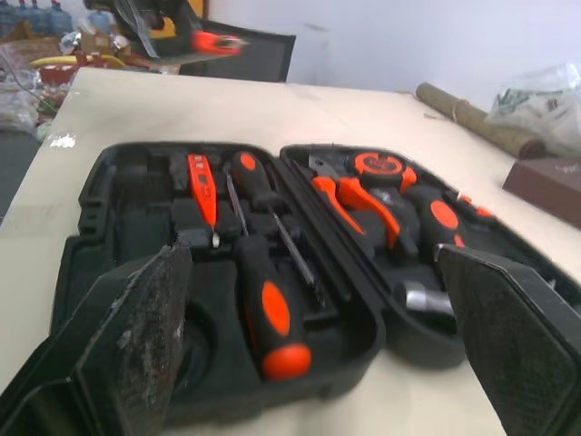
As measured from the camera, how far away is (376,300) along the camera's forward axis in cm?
18.9

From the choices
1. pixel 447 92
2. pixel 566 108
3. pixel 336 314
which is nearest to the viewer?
pixel 336 314

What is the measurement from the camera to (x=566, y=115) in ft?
1.728

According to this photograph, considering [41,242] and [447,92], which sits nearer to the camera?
[41,242]

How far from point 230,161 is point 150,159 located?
0.229 ft

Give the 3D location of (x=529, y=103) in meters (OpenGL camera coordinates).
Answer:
(0.390, 0.180, -0.573)

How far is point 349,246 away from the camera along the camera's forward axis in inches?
9.08

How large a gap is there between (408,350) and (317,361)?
5.2 cm

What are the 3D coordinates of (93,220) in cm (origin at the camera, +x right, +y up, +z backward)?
(-11.5, -0.4, -20.9)

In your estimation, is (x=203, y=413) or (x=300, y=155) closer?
(x=203, y=413)

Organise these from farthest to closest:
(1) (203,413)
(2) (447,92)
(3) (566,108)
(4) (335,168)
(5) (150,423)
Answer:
(2) (447,92)
(3) (566,108)
(4) (335,168)
(1) (203,413)
(5) (150,423)

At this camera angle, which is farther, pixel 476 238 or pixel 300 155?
pixel 300 155

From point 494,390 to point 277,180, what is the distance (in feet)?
0.804

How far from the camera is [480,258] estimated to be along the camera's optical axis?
7.9 centimetres

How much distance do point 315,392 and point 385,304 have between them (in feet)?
0.212

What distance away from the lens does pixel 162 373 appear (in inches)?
2.85

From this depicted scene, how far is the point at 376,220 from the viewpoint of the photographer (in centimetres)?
27.3

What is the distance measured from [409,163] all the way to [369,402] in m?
0.262

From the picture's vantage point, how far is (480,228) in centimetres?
28.9

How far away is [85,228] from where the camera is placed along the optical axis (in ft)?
0.661

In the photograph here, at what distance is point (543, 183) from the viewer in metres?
0.417

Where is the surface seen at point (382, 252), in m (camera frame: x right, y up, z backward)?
(0.067, -0.027, -0.255)
